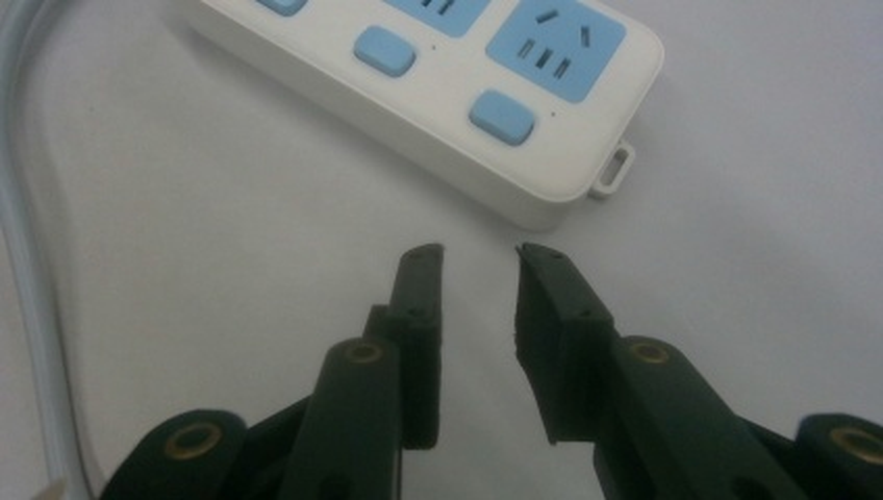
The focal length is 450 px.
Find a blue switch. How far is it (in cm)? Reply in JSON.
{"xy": [500, 115], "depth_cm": 13.2}
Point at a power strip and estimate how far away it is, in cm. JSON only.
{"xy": [494, 86], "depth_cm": 13.6}
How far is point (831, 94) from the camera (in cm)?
16.9
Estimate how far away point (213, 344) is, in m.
0.144
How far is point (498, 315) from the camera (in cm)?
14.7
